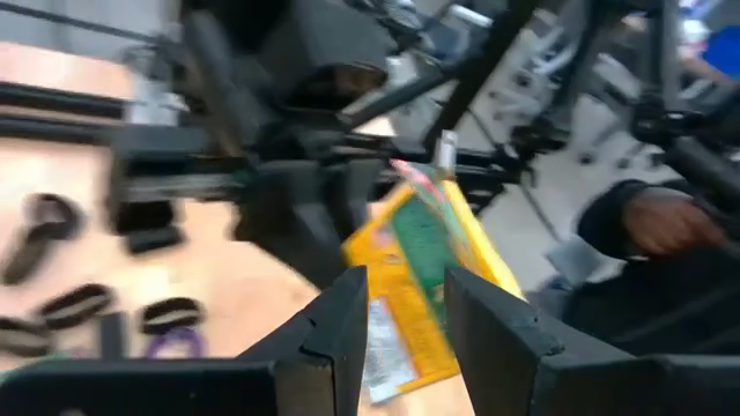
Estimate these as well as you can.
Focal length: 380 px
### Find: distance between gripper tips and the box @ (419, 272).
0.036 m

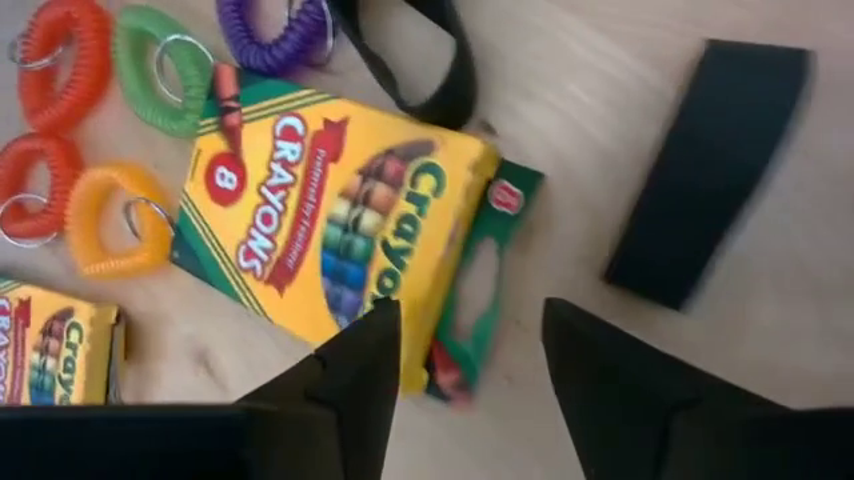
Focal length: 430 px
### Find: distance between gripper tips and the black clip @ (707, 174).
0.064 m

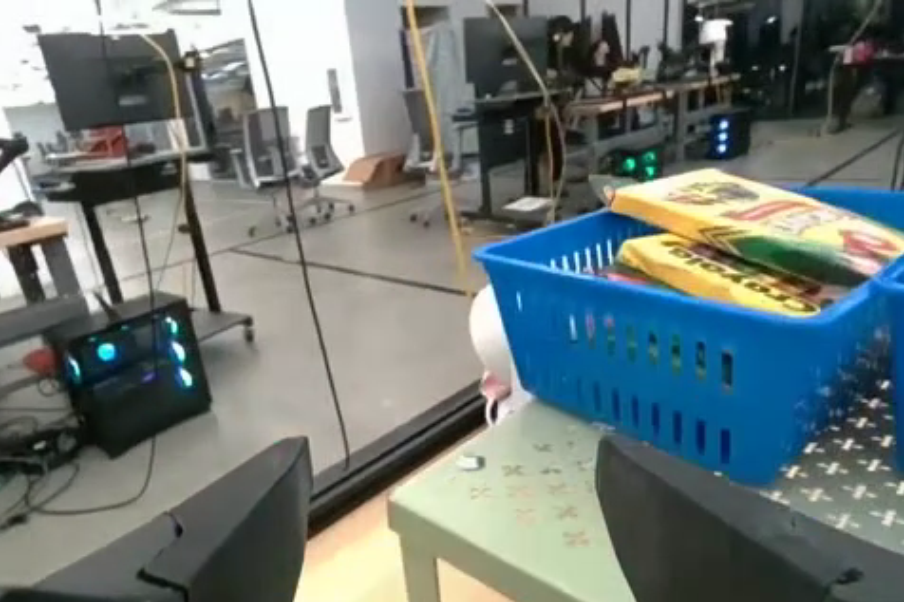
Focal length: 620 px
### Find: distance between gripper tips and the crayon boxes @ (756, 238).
0.165 m

